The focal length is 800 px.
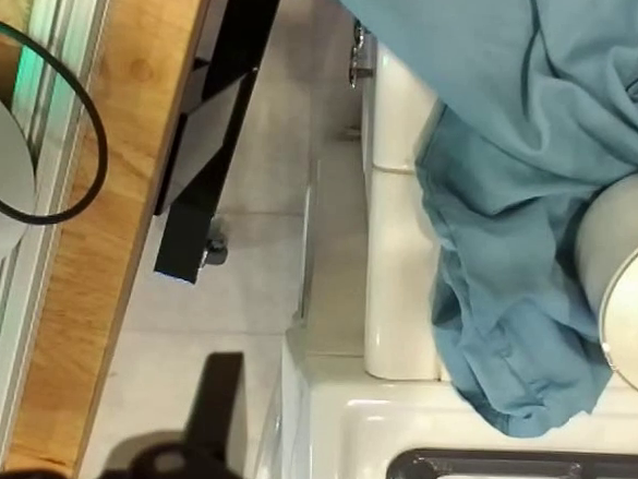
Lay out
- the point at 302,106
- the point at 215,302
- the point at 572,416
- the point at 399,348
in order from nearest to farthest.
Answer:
the point at 572,416 < the point at 399,348 < the point at 302,106 < the point at 215,302

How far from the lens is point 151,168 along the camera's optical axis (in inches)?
21.10

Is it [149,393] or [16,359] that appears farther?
[149,393]

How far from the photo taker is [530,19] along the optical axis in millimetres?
379

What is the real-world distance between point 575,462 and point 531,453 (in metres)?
0.026

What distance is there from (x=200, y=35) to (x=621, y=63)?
0.287m

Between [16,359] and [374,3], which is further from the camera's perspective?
[16,359]

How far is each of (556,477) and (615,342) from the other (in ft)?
0.556

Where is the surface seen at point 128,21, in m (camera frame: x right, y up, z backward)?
(-0.119, 0.135, -0.505)

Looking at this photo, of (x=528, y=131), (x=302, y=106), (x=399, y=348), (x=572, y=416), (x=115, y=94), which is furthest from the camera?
(x=302, y=106)

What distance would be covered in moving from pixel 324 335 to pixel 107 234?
0.551 ft

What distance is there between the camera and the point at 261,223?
1007mm

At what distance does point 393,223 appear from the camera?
17.01 inches

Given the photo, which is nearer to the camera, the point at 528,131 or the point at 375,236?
the point at 528,131

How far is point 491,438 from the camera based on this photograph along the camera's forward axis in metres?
0.474

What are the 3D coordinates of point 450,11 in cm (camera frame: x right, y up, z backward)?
(6.2, 10.7, -38.3)

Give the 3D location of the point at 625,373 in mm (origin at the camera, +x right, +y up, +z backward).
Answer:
(134, -59, -349)

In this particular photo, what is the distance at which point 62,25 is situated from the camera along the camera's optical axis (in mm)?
491

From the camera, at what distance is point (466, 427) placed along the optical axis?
18.57 inches

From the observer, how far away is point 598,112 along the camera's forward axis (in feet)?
1.211

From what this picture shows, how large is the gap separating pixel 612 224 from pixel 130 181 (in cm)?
31.4

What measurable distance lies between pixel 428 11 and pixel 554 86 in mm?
69

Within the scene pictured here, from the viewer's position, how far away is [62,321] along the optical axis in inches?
22.29
